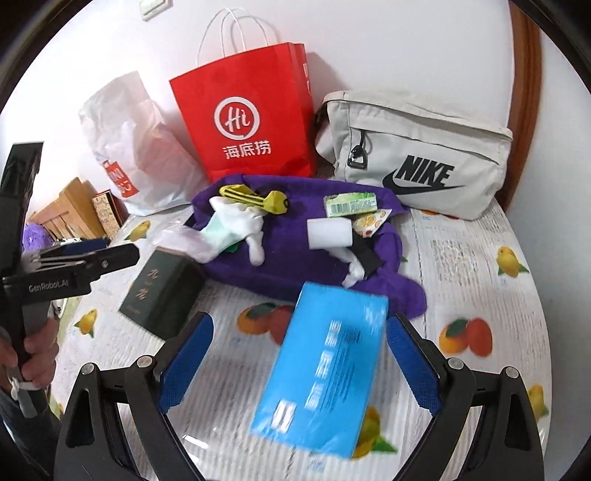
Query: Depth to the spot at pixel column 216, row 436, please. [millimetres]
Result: That's 176 mm.
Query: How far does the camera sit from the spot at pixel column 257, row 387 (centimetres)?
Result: I'd estimate 21.5 cm.
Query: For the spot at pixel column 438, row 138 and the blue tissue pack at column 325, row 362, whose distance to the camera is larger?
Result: The spot at pixel column 438, row 138 is farther.
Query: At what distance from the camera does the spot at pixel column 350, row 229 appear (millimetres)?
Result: 265 mm or so.
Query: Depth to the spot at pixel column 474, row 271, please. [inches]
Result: The depth is 10.3 in.
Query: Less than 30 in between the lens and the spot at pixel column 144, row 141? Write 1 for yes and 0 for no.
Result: 1
